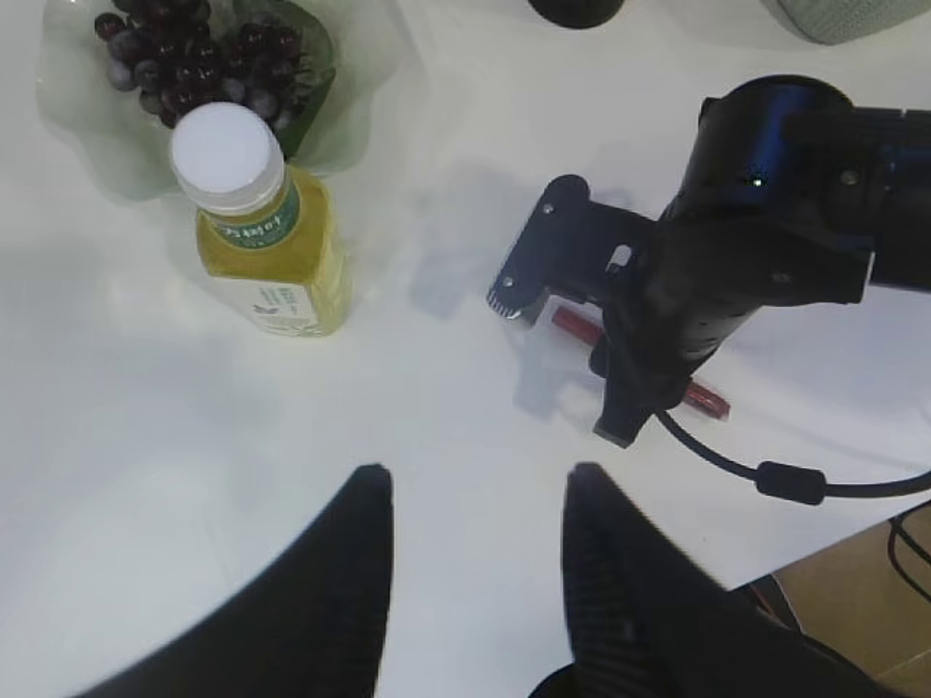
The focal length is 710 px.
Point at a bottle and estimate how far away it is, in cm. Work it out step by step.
Location: (269, 250)
Endpoints: (198, 240), (329, 200)
Size in pixels = sqrt((329 - 198)^2 + (240 - 200)^2) = 137 px
Physical size: about 6.4 cm
Distance = focal length * physical size / size in pixels = 710 * 6.4 / 137 = 33.2 cm
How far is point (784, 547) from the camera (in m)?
0.459
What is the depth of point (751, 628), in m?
0.073
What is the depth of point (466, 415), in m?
0.464
